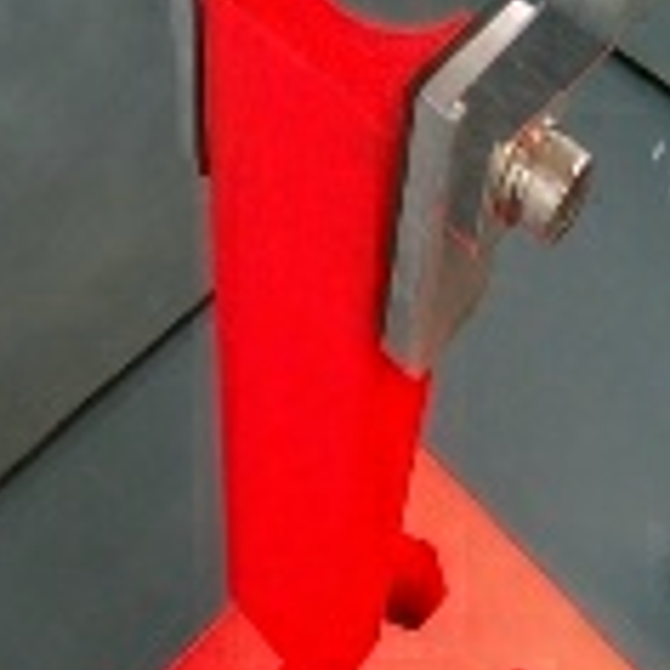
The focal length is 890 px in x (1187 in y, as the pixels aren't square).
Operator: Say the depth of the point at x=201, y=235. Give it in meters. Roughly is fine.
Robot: 0.49 m
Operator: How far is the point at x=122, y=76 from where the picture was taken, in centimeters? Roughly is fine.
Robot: 46 cm
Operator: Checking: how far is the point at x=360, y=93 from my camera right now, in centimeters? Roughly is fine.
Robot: 12 cm
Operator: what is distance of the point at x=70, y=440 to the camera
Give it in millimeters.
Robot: 447 mm
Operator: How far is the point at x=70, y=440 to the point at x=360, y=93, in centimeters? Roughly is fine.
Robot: 36 cm
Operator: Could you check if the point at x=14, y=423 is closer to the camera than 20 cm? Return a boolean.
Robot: False
